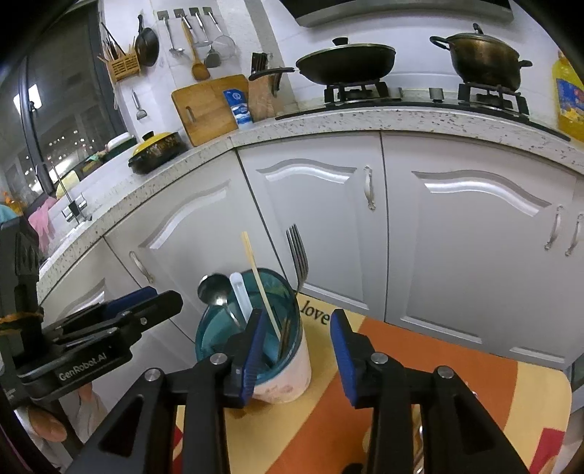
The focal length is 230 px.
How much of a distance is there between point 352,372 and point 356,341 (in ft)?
0.07

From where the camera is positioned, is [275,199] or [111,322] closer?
[111,322]

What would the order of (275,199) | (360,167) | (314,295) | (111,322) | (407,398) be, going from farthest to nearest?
(314,295) → (275,199) → (360,167) → (111,322) → (407,398)

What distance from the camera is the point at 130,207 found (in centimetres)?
42.1

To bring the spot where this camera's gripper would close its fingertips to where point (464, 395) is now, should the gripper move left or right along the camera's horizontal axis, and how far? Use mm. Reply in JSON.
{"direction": "right", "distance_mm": 60}

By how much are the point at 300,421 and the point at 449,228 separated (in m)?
0.47

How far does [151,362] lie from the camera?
547 mm

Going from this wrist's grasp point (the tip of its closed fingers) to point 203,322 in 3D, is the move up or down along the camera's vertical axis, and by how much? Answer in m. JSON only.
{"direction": "down", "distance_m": 0.036}

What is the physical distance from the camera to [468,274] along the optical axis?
435 mm

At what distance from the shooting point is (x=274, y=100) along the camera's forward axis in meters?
0.81

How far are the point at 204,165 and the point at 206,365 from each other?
62.9 cm

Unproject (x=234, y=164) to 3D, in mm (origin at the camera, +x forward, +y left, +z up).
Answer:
(654, 190, 300)

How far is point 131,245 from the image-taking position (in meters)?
0.46

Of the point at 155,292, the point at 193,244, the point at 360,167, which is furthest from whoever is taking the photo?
the point at 193,244

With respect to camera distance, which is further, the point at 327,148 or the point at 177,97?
the point at 177,97

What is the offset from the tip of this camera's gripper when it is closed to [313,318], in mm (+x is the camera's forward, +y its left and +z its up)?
(222, -30, -59)

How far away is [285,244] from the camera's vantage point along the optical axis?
0.84m

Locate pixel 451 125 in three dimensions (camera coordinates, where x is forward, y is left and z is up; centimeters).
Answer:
(25.8, -26.3, 22.3)

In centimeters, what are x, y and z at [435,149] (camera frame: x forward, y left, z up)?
(32.3, -26.4, 20.5)

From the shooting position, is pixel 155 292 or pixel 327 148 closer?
pixel 155 292

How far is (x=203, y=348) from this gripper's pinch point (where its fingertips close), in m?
0.15

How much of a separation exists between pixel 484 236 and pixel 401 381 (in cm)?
48.1

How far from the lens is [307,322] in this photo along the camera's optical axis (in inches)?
13.68

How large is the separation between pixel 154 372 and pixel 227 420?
0.850 ft

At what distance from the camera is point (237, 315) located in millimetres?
259

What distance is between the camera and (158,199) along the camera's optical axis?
1.619 ft

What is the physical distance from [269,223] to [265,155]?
27.5 cm
